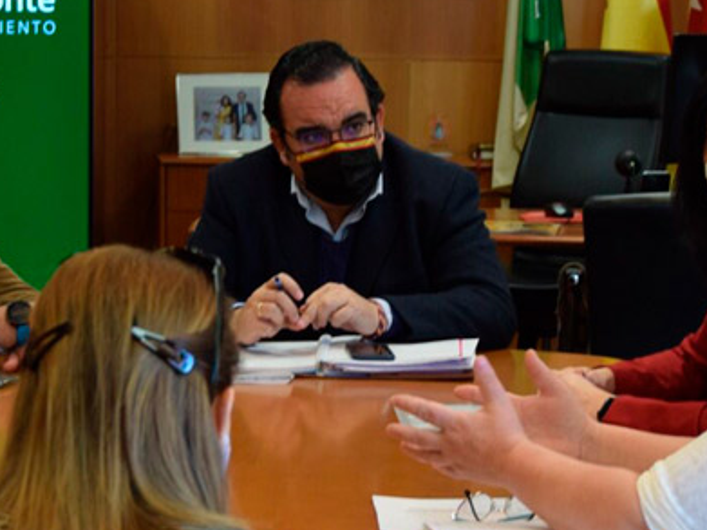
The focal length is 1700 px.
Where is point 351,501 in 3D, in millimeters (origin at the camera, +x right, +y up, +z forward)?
(-3, -321, 2328)

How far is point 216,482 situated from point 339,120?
206 cm

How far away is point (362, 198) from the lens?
3601 millimetres

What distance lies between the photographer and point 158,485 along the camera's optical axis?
146cm

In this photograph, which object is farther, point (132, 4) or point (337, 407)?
point (132, 4)

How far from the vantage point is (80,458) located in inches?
57.1

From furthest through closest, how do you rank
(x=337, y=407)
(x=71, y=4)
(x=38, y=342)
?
(x=71, y=4)
(x=337, y=407)
(x=38, y=342)

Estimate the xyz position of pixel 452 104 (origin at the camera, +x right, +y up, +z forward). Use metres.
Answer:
(0.44, 0.72, 7.61)

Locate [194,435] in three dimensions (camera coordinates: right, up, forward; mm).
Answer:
(-140, -150, 1497)

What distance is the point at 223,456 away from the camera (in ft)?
5.11

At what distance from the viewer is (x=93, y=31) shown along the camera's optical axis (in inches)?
268

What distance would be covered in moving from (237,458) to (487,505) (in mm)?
444

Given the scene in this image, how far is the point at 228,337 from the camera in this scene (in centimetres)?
160

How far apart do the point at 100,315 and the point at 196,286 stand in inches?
4.0

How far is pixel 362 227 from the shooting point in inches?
143

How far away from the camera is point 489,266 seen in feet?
11.8

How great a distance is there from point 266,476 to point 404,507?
0.26 m

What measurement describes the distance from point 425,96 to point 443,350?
176 inches

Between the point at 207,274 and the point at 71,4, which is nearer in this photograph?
the point at 207,274

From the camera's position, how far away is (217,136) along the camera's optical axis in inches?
290

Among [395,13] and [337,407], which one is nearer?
[337,407]

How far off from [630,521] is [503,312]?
5.28 ft

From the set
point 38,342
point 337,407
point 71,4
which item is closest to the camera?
point 38,342
